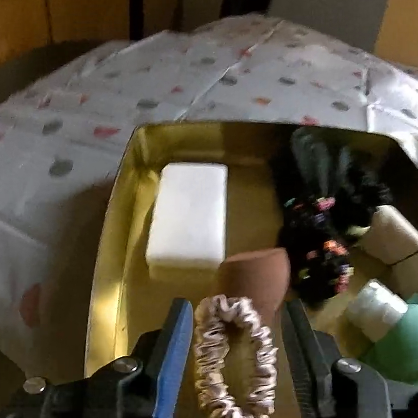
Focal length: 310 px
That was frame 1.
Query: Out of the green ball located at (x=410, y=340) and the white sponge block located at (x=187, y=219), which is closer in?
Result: The green ball is nearer the lens.
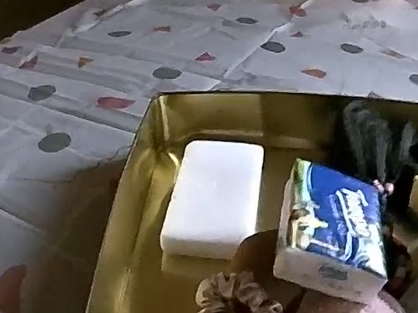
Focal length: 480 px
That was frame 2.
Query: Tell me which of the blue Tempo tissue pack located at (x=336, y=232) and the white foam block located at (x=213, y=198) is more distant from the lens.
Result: The white foam block is farther.
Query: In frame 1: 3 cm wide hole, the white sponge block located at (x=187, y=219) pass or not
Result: no
